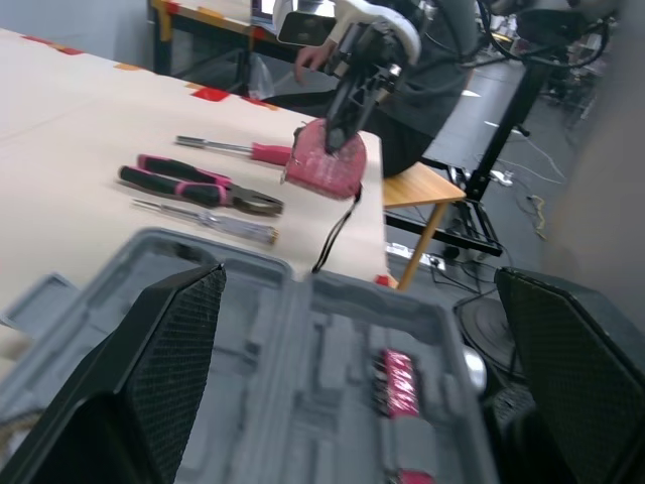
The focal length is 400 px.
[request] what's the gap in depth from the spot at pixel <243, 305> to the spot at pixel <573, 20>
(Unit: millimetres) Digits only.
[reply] 58
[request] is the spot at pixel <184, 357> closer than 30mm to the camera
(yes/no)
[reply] no
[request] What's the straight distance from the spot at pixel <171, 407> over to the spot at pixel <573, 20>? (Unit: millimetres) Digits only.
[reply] 398
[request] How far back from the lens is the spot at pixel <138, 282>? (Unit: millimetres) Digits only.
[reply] 254
